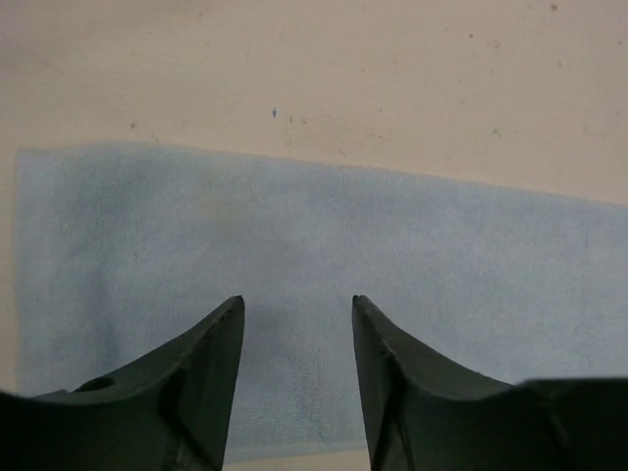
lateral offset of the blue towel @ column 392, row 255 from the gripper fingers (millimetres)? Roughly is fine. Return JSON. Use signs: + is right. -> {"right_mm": 53}
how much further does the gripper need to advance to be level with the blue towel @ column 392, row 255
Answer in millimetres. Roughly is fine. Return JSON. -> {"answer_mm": 68}
